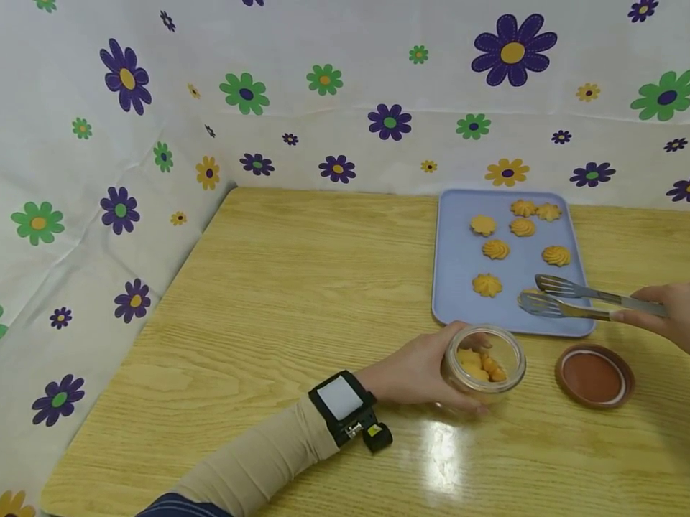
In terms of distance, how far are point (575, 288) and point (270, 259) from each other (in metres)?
0.47

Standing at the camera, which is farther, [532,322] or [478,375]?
[532,322]

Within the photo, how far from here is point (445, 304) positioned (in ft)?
1.71

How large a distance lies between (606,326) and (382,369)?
329 mm

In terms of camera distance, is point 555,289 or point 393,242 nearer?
point 555,289

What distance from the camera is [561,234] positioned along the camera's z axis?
56.9cm

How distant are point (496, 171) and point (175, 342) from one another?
0.59 metres

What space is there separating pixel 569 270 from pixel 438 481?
37.4 cm

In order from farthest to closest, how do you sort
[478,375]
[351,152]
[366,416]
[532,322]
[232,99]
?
[351,152] → [232,99] → [532,322] → [478,375] → [366,416]

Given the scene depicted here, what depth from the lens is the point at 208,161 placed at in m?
0.71

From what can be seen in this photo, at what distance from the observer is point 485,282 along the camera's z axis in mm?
526

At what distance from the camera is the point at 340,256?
62.1cm

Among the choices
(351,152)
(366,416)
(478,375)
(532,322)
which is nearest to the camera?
(366,416)

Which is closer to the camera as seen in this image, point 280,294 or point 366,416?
point 366,416

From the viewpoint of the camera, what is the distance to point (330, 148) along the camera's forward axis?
25.65 inches

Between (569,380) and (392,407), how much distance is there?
0.22 metres

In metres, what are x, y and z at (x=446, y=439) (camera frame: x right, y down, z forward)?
(0.118, 0.233, 0.418)

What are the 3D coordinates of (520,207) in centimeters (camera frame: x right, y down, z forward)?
(30.9, -10.0, 62.0)

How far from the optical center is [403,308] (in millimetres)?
537

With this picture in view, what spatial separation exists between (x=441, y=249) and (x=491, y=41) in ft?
1.05

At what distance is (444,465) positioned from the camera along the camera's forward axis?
40.3cm

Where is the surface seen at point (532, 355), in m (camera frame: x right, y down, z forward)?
(0.248, 0.142, 0.466)

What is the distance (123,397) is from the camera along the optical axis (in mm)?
518
